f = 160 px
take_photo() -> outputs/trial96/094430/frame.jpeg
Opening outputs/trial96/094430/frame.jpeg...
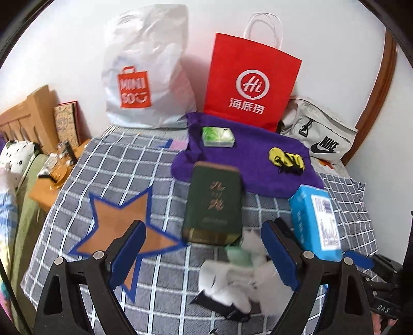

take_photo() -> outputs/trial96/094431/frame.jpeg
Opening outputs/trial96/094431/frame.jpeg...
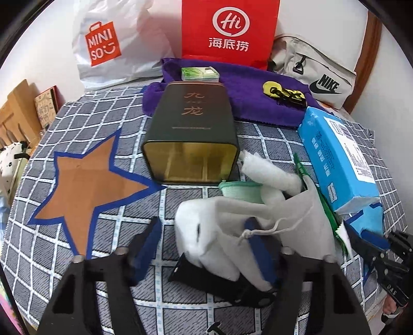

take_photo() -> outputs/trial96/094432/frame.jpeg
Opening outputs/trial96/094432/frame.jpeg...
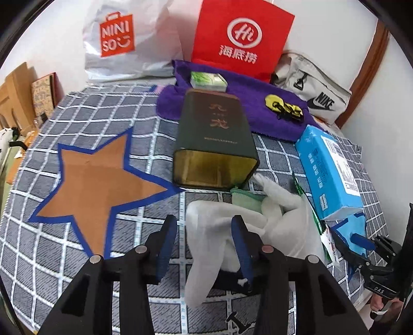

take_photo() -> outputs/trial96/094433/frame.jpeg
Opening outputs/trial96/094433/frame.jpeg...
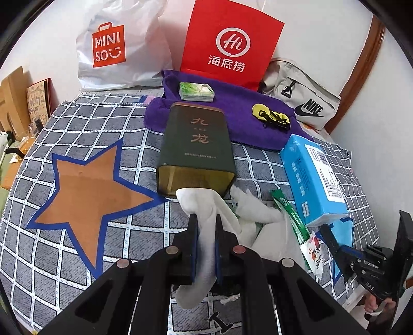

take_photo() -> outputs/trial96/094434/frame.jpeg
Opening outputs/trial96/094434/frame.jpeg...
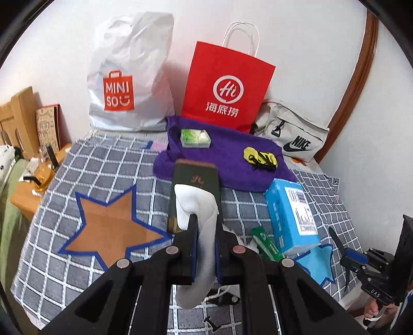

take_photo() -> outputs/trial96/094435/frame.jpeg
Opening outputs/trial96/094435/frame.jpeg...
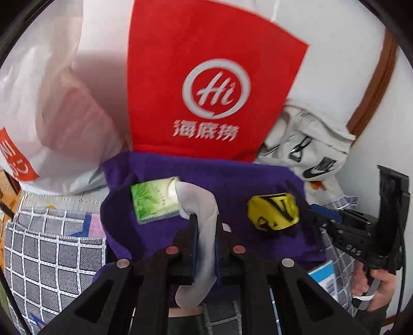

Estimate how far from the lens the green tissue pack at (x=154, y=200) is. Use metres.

0.209 m

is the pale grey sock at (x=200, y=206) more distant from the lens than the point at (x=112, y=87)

nope

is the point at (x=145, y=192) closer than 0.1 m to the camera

nope

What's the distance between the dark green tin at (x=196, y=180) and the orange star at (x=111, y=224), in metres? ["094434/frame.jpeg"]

0.162 m

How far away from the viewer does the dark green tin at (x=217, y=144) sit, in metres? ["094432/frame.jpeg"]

0.134 m

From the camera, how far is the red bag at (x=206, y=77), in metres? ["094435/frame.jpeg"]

0.160 m

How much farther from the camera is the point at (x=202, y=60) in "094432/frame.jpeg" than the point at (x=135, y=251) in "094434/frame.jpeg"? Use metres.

0.115 m

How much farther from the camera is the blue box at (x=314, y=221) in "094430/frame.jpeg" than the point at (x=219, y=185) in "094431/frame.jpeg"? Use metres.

0.059 m

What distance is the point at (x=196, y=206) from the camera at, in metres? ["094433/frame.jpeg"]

0.117 m

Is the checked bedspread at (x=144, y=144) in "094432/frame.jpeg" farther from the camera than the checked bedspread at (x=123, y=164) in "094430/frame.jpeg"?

nope

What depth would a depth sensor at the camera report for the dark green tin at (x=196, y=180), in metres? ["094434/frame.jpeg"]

0.255 m

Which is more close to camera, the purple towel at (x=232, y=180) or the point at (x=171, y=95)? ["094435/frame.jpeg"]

the point at (x=171, y=95)

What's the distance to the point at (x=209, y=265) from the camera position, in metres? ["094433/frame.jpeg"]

0.090 m

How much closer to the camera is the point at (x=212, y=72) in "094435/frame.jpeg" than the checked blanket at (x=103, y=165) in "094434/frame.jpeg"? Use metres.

0.143 m

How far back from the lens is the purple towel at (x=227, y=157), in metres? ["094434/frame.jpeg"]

0.418 m

